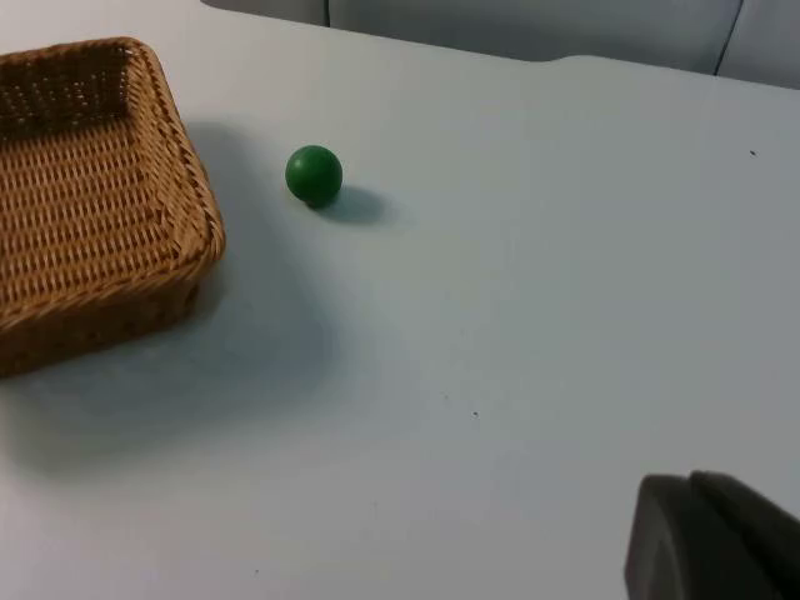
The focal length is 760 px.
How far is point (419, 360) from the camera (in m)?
0.489
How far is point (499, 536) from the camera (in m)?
0.410
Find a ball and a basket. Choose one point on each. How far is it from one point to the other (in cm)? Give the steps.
Ball: pixel (313, 168), depth ≈ 56.2 cm
Basket: pixel (113, 234), depth ≈ 54.8 cm
Difference in the image plane ≈ 15.0 cm
Depth difference = 56.2 - 54.8 = 1.4 cm
Distance = sqrt(difference in the image plane^2 + depth difference^2) = sqrt(15.0^2 + 1.4^2) = 15.1 cm
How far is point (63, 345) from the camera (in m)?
0.468
